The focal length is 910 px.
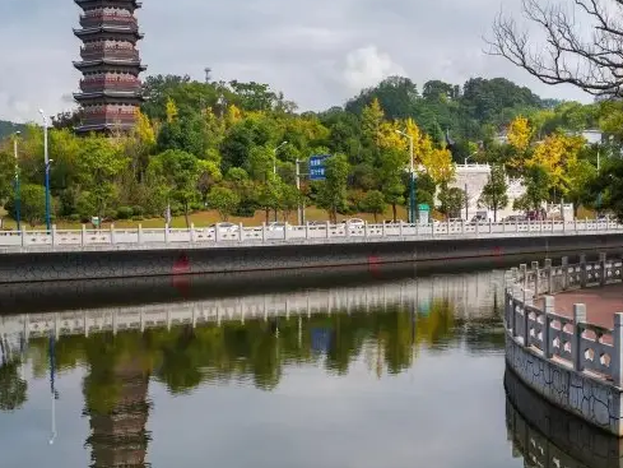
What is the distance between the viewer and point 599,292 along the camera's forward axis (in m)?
23.3

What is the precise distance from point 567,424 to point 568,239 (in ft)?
141

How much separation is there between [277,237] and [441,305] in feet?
45.5

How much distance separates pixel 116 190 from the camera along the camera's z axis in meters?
60.7

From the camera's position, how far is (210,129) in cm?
7841

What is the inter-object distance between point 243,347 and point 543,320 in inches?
431

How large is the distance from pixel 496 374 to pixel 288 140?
5806 cm

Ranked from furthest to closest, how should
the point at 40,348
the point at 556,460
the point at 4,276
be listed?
1. the point at 4,276
2. the point at 40,348
3. the point at 556,460

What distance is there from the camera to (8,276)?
40.5m

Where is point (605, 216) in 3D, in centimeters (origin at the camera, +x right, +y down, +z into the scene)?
(2112, -128, 6525)

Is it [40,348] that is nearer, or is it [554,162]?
[40,348]

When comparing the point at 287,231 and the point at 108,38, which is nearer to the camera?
the point at 287,231

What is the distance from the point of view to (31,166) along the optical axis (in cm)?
6743

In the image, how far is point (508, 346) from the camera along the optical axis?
755 inches

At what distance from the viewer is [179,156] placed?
205 feet

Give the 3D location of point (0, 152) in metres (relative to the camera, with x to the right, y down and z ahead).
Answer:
(-22.76, -5.99, 67.24)

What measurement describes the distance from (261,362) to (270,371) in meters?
1.22

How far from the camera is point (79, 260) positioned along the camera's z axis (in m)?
41.7

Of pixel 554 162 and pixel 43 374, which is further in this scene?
pixel 554 162

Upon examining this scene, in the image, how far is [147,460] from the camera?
14.3m

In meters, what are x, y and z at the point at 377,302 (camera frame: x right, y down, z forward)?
(2.45, 2.53, 33.90)

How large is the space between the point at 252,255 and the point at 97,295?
10058 millimetres

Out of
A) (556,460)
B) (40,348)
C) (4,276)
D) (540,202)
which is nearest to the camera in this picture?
(556,460)
